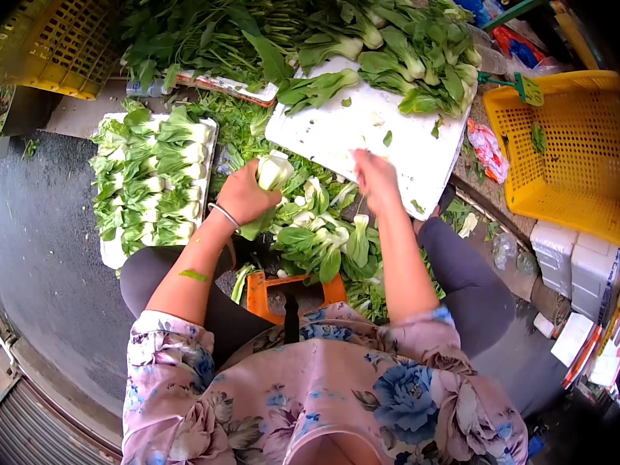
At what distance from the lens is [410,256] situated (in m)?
0.34

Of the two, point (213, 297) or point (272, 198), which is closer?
point (272, 198)

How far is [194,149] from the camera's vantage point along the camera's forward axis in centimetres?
51.6

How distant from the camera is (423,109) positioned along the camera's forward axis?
1.482 ft

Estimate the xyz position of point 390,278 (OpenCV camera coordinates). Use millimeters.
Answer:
(128, 71, 358)

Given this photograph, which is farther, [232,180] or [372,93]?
[372,93]

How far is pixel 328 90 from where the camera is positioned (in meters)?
0.40

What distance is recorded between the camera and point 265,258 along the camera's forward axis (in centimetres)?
76.8

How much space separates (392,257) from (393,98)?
0.38m

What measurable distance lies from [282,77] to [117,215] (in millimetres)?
601

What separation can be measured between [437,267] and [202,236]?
19.99 inches

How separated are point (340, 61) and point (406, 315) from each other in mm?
538

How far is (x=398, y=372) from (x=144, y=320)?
0.32 meters

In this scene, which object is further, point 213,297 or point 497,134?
point 497,134

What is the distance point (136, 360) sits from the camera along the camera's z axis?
0.20 metres

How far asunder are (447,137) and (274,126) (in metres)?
0.43

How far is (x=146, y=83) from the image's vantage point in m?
0.46

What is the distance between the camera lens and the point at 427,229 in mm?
598

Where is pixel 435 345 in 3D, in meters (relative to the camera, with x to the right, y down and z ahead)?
(0.158, 0.138, 0.243)

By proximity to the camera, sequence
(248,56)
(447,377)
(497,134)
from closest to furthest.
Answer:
(447,377)
(248,56)
(497,134)

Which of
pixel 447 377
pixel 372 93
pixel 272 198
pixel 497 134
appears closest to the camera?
pixel 447 377

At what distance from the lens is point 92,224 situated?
25.76 inches

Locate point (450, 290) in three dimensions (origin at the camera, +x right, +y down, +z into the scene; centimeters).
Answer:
(30.4, 12.0, 44.0)
